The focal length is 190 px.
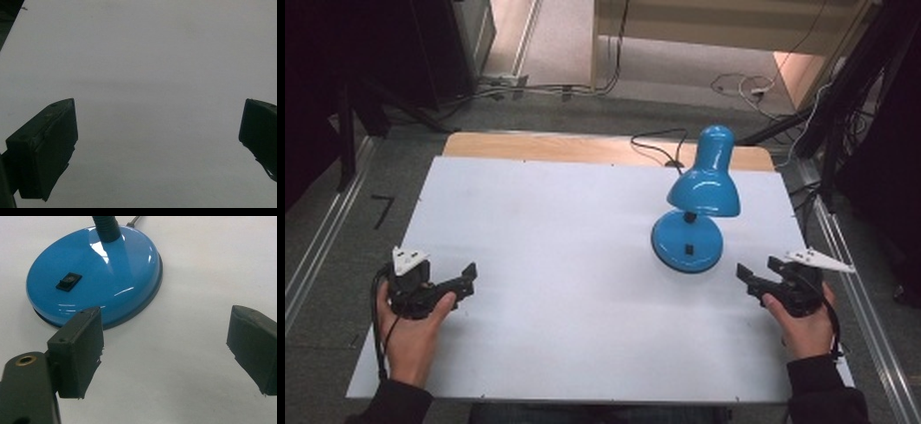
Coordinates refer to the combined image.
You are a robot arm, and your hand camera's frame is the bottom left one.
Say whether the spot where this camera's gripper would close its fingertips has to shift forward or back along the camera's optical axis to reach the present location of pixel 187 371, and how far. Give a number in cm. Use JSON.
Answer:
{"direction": "forward", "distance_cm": 2.7}

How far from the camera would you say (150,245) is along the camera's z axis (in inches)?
7.68

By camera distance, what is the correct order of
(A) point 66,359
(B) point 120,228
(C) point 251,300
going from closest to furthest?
(A) point 66,359 → (C) point 251,300 → (B) point 120,228

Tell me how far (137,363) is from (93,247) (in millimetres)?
133

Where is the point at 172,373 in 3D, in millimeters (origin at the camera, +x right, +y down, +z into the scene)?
(26, 40, 139)

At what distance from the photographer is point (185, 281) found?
19.0 centimetres

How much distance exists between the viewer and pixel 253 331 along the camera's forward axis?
0.078 m

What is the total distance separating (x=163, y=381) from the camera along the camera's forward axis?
137mm

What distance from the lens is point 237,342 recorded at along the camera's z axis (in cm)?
8.9

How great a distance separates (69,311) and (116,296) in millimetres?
41

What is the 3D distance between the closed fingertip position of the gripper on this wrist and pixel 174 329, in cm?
5.1

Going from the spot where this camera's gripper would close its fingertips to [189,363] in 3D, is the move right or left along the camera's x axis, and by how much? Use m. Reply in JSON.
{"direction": "right", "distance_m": 0.022}

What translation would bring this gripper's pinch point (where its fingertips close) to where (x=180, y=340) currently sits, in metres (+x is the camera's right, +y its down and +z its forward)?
(0.018, 0.010, 0.042)

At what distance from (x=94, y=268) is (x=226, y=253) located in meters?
0.144

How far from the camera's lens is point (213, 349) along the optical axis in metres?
0.144

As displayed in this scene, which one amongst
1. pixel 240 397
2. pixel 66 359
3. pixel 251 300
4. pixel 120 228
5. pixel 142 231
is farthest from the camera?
pixel 142 231

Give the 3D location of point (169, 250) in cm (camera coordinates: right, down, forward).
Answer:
(3.7, -8.3, 22.2)

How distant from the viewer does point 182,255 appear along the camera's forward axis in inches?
8.38

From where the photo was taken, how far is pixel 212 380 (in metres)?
0.132

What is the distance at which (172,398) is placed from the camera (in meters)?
0.130

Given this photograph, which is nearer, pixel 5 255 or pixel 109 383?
pixel 109 383

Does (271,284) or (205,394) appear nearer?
(205,394)

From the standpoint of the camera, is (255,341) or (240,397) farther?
(240,397)

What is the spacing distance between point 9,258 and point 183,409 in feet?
0.934

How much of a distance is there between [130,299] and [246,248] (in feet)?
0.485

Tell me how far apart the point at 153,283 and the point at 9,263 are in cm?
20.4

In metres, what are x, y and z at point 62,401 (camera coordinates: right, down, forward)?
(-0.055, 0.059, 0.142)
